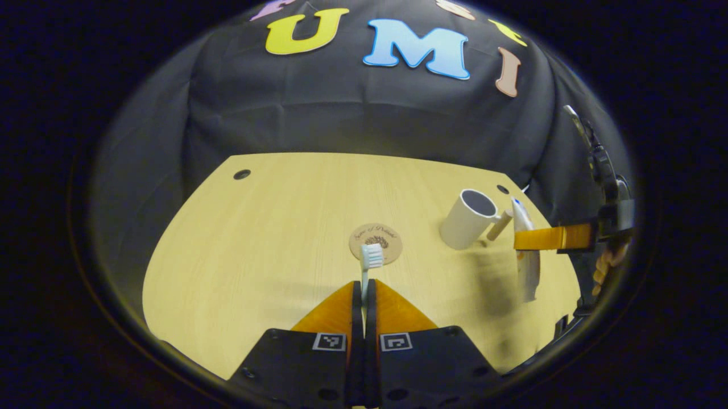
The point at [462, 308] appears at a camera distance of two hundred thirty-three millimetres.
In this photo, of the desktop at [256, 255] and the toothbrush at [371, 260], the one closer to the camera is the toothbrush.
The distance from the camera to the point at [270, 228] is three hundred thirty-three millimetres.
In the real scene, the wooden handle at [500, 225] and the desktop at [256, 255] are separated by four hundred eighty millimetres, point to point.
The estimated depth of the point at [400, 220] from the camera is three hundred eighty-seven millimetres.
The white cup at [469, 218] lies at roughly two hundred ninety-one millimetres from the camera.
